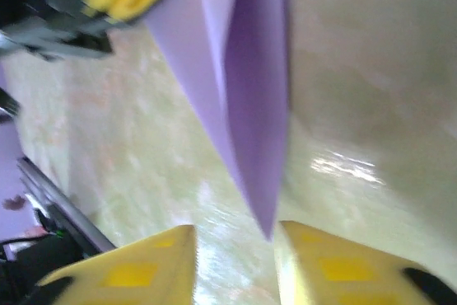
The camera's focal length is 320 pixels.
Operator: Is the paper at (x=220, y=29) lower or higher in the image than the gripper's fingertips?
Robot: higher
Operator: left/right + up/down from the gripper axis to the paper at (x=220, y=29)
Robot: 0.6 centimetres to the left / 4.7 centimetres up
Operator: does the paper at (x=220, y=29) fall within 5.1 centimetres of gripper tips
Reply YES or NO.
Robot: NO
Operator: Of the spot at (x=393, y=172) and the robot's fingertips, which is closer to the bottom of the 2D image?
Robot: the robot's fingertips
